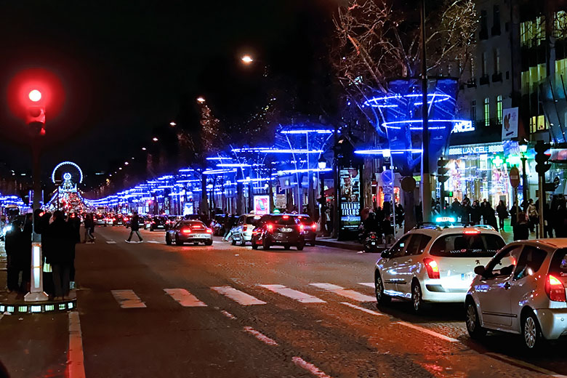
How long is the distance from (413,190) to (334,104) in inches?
468

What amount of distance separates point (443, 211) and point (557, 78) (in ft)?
47.7

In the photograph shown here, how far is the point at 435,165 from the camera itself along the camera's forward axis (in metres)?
54.8

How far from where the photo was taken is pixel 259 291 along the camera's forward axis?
62.1 feet

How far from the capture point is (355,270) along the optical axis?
25.0 meters

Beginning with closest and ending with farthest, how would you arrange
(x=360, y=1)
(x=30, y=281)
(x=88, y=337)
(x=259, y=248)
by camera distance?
1. (x=88, y=337)
2. (x=30, y=281)
3. (x=360, y=1)
4. (x=259, y=248)

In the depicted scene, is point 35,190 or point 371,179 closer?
point 35,190

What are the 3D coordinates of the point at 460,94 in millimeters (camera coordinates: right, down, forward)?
(11893, -6374, 53625)

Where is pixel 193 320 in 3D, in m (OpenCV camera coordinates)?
(-1.58, 2.32, 14.09)

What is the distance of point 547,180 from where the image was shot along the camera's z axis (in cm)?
4309

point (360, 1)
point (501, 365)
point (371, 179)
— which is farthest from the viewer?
point (371, 179)

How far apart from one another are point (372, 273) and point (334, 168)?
21.4m

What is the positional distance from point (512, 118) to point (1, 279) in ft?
94.9

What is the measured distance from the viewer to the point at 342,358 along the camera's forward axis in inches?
403

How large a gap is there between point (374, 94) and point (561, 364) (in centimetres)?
2694

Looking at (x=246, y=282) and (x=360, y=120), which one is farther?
(x=360, y=120)

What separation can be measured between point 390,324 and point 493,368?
387 cm

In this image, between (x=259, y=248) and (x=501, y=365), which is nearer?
(x=501, y=365)

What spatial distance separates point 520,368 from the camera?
31.0ft

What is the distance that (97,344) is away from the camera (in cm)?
1156

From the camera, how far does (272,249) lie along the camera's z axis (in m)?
38.4

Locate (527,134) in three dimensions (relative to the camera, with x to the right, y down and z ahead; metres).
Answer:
(13.86, -3.08, 45.34)

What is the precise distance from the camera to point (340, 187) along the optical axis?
41.6 m
